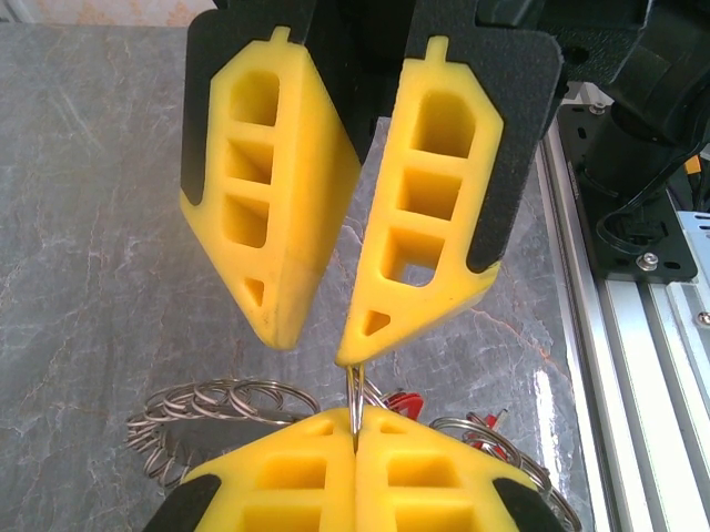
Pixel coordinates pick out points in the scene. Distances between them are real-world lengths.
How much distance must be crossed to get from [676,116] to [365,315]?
28.3 cm

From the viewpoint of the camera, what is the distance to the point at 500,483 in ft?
0.202

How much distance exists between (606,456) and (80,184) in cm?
46.3

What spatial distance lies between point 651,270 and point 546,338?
0.318 feet

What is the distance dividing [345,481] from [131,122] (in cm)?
48.1

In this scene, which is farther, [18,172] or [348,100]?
[18,172]

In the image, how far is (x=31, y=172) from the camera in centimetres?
40.9

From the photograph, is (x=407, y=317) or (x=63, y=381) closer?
(x=407, y=317)

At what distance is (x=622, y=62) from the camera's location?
96mm

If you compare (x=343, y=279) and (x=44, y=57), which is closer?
(x=343, y=279)

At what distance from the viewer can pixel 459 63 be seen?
0.241 feet

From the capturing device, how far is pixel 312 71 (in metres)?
0.085

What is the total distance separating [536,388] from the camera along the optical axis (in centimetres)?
27.3

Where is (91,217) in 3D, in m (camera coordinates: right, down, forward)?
(-0.222, -0.042, 0.373)

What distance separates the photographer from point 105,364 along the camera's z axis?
0.966ft

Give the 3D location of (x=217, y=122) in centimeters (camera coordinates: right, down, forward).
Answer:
(-2.7, -2.9, 8.8)

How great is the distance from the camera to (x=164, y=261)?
1.124 ft

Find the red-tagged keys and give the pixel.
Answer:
[405, 401]
